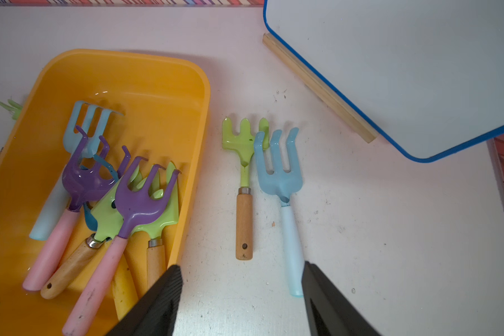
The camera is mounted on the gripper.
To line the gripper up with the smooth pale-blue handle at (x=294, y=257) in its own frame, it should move 6 centimetres right and 11 centimetres down.
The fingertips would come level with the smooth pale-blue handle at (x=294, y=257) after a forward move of 10 centimetres.
